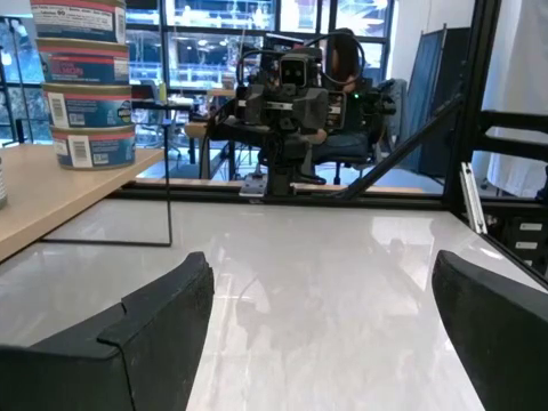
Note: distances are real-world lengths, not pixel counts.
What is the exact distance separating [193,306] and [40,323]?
1.032 feet

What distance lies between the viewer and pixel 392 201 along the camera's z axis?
619 mm

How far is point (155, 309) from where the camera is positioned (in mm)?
72

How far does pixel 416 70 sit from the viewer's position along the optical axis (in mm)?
3254

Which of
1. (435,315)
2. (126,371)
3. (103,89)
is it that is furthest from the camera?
(103,89)

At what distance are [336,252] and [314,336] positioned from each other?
0.152 metres

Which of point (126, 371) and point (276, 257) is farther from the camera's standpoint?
point (276, 257)

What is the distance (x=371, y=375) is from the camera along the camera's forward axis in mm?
278

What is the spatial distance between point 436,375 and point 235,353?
15.9cm

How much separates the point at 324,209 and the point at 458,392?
349 mm

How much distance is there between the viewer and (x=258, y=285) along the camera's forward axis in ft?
1.269

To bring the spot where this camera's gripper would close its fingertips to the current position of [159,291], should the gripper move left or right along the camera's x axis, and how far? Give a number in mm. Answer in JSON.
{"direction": "left", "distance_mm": 40}

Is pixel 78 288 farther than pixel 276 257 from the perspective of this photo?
No

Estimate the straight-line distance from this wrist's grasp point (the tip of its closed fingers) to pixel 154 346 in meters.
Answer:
0.054

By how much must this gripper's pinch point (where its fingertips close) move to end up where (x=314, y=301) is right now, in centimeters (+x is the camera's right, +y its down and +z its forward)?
(2.6, 7.5, 25.4)

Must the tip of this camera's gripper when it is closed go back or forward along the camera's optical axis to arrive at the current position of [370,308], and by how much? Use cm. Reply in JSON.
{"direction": "forward", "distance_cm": 24.5}

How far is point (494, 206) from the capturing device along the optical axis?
25.16 inches

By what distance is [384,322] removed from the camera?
0.334 meters

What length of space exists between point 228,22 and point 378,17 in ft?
4.365

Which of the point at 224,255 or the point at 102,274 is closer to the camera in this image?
the point at 102,274

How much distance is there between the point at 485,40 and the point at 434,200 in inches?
11.22

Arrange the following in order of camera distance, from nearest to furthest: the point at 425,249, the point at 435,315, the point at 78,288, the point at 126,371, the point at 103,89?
the point at 126,371, the point at 435,315, the point at 78,288, the point at 103,89, the point at 425,249

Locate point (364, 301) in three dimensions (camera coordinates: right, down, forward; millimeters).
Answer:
(91, 96, 363)

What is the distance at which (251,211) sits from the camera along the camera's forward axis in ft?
1.858

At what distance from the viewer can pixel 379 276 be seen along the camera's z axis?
40.5cm

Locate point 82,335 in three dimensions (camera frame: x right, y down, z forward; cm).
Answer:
(-3.2, 2.2, 6.3)

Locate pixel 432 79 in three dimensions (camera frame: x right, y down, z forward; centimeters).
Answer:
(134.5, -107.2, 308.6)
